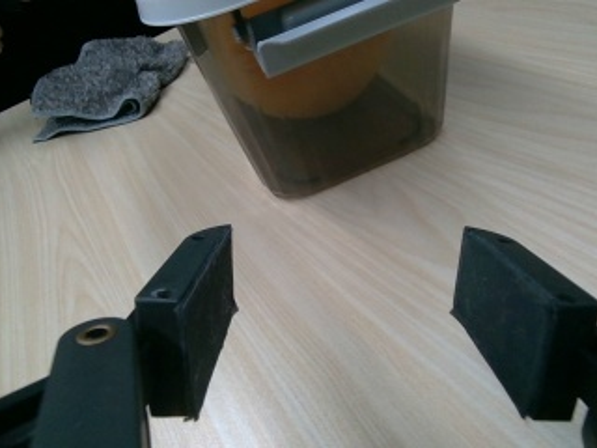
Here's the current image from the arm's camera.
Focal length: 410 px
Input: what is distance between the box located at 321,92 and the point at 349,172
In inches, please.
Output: 2.4 in
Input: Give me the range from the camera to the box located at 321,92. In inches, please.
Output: 8.2 in
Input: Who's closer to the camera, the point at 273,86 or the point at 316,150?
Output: the point at 273,86
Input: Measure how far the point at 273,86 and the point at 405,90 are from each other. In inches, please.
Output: 3.2 in
